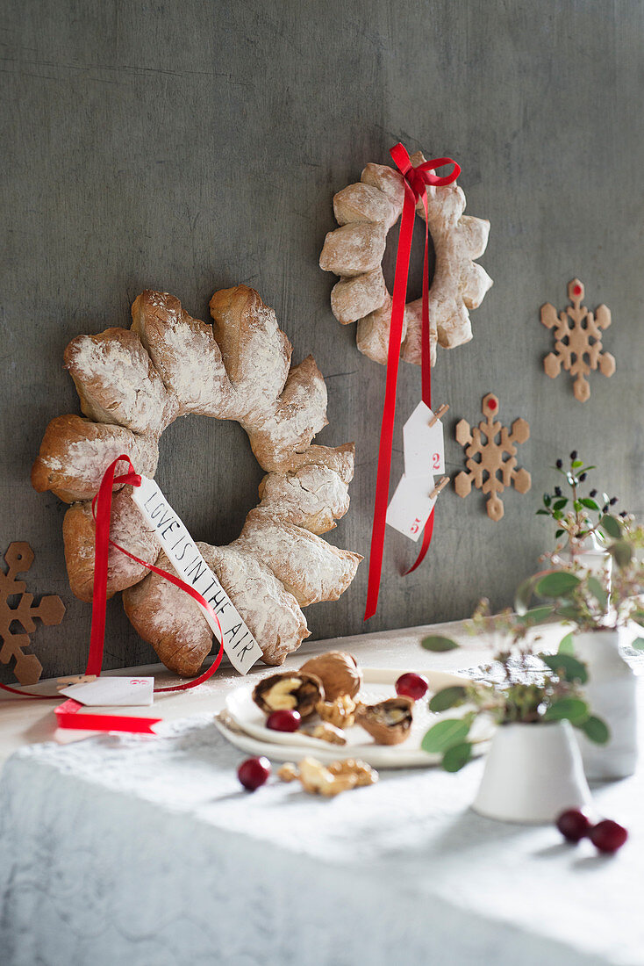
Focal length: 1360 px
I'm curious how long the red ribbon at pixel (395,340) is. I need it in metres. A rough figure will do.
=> 0.44 meters.
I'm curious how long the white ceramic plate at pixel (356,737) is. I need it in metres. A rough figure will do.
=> 0.17 meters.
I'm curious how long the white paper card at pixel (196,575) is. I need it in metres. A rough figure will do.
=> 0.18 meters.
